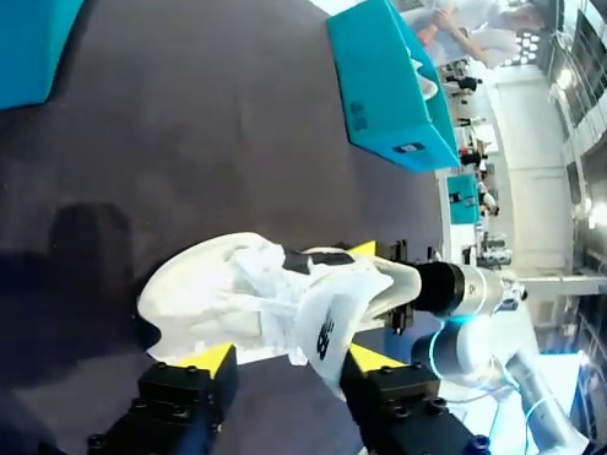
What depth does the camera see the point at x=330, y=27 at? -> 408 millimeters
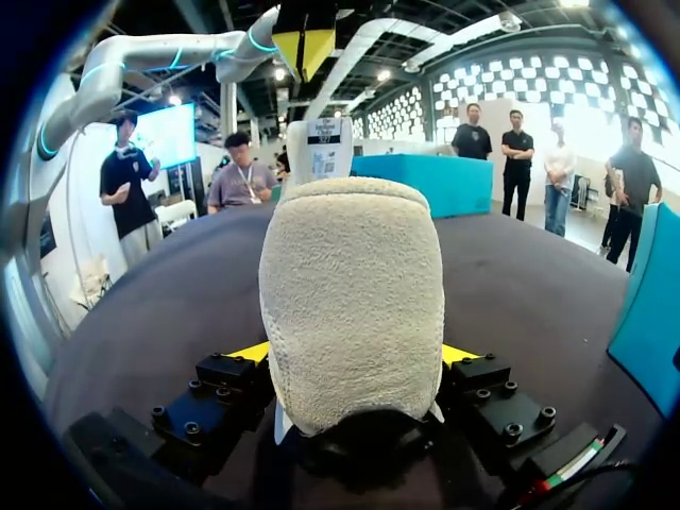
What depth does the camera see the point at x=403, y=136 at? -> 5565 millimeters
